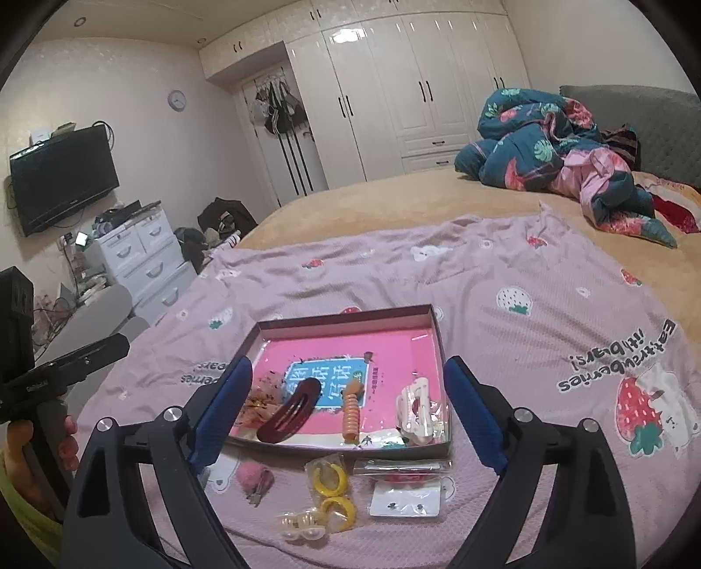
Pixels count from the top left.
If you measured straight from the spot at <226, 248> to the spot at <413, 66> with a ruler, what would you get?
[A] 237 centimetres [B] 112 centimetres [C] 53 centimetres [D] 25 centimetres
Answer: [A]
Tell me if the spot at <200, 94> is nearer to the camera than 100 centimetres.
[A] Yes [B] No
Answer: [B]
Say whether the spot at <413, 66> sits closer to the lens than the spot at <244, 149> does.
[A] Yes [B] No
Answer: [A]
